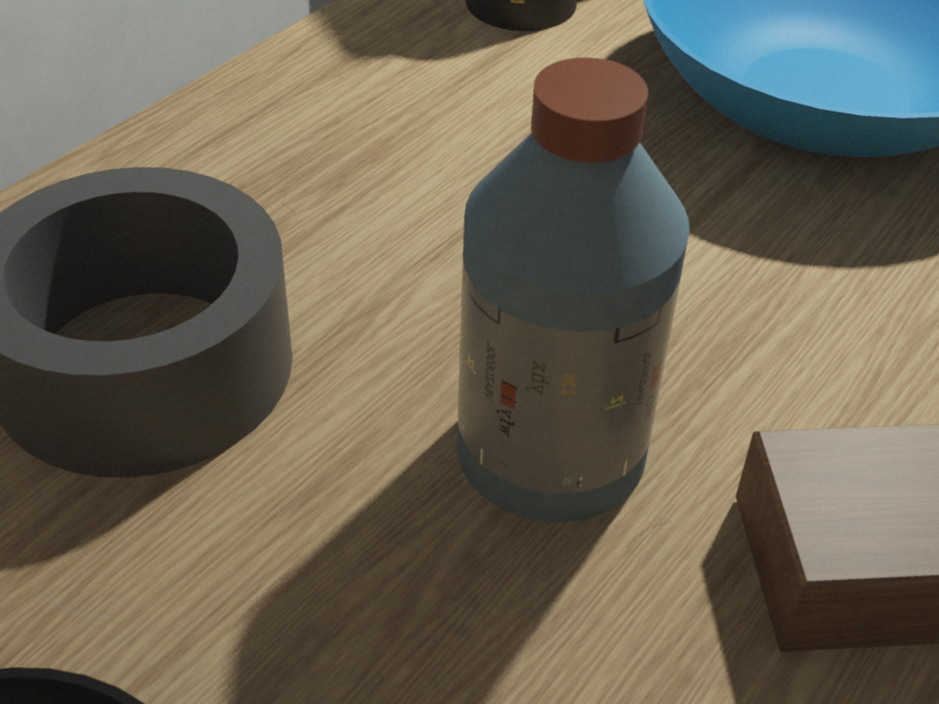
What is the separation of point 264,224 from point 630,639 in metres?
0.185

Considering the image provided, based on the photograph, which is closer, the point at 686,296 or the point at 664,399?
the point at 664,399

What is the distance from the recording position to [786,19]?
62.5 cm

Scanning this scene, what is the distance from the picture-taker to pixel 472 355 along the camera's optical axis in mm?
385

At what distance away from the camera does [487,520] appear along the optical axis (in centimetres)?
41.3

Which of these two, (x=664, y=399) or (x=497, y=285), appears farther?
(x=664, y=399)

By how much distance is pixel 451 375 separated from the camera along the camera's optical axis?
459 mm

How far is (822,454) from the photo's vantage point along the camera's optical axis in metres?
0.390

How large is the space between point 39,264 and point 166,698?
16.6 cm

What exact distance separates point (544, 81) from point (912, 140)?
23.4 cm

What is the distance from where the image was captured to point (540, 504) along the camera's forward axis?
40.7 centimetres

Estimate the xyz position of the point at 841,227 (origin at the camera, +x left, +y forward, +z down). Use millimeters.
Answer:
(-152, 526, -51)

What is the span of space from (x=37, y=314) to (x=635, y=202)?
0.227 meters

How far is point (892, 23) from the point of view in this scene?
61.8 centimetres

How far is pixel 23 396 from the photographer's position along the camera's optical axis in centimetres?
40.3

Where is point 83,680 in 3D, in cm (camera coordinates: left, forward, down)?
(10.0, 33.1, 8.5)

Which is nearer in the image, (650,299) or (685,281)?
(650,299)
